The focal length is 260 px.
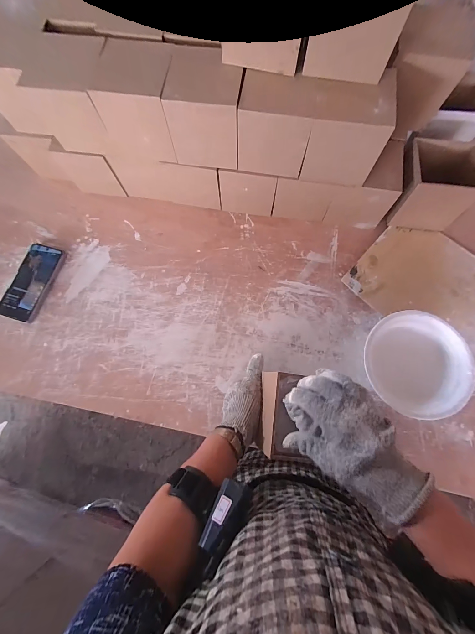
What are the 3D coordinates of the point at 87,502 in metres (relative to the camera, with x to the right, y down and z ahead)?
(-0.612, 0.759, 1.066)

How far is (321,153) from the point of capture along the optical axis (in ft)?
1.360

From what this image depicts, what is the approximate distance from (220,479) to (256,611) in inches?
6.03

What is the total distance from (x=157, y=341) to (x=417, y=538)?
1.451 feet

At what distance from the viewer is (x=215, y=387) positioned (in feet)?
1.578

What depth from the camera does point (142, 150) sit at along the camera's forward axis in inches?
17.93

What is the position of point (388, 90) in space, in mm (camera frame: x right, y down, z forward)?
(212, -317, 366)

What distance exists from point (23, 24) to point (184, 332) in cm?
57.8

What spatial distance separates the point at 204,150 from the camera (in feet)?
1.461

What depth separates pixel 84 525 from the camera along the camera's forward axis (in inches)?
34.87

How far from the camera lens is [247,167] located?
1.506 ft

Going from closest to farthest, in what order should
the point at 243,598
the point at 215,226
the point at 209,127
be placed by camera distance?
the point at 243,598 → the point at 209,127 → the point at 215,226

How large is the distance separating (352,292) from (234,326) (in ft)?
0.803

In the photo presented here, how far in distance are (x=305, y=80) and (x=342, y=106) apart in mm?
68

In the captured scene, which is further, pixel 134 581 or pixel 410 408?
pixel 410 408

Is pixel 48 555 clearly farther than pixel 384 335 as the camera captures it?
Yes

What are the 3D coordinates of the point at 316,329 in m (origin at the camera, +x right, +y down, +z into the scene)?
(0.152, 0.025, 0.504)

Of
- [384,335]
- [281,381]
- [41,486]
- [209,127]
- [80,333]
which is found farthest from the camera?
[41,486]

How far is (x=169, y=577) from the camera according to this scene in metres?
0.254

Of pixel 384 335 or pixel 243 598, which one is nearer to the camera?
pixel 243 598

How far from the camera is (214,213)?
1.887ft

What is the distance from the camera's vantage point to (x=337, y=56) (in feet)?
1.250

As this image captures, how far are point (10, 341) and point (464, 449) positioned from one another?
847mm
